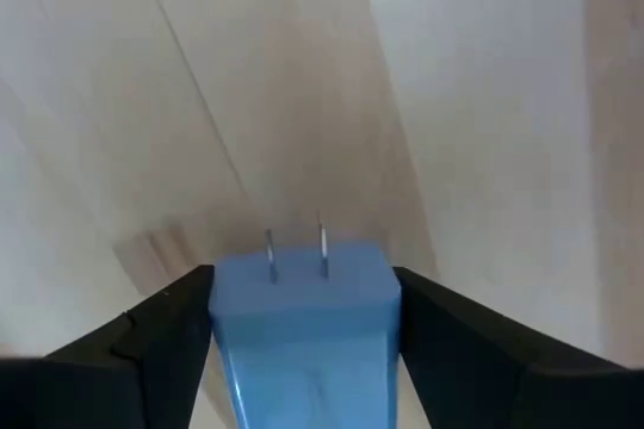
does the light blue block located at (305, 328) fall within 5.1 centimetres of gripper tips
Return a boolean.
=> true
